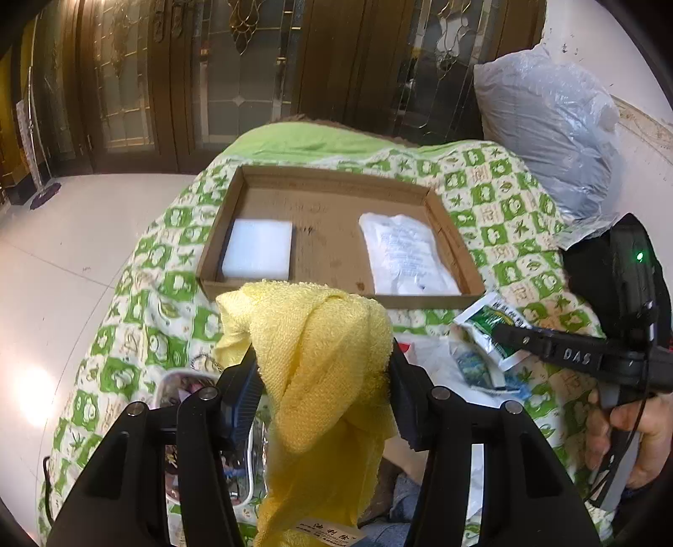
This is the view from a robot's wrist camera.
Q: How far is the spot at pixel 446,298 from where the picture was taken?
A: around 10.1 in
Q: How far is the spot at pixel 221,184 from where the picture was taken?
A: around 13.5 in
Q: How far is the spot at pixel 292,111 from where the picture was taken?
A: around 37.7 in
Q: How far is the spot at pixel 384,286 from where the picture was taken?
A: around 10.7 in
